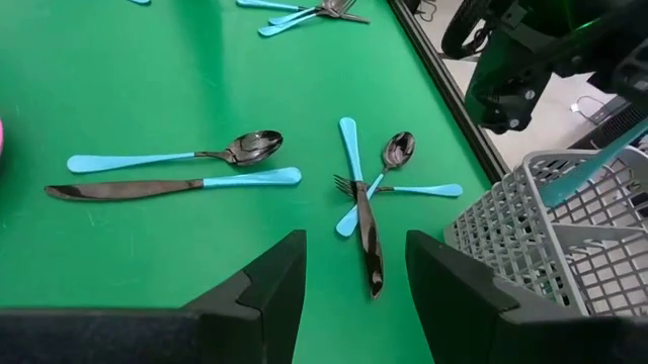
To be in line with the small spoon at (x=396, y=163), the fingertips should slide 8 centimeters right.
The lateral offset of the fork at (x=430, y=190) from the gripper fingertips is 12 centimeters right.
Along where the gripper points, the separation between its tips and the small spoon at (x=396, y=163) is 29 centimeters.
